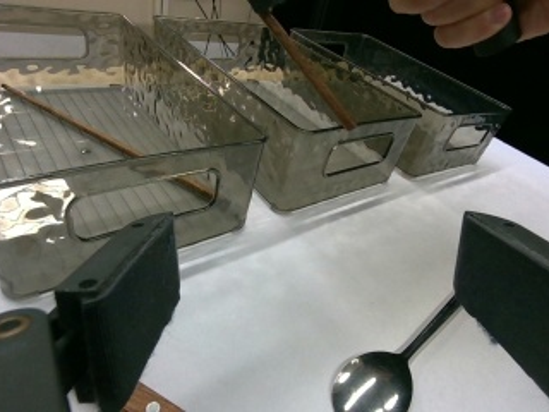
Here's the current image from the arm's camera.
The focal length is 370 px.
* **the surface at [498, 301] z-depth:** 80mm.
* **far object the surface at [488, 174] vs the surface at [338, 141]:** The surface at [488, 174].
* **the surface at [371, 304] depth estimate:** 247mm.
* **depth to the surface at [105, 385]:** 61mm.
* **line length the surface at [105, 385] to the surface at [338, 141]:** 246mm.
* **depth at the surface at [376, 364]:** 209mm.
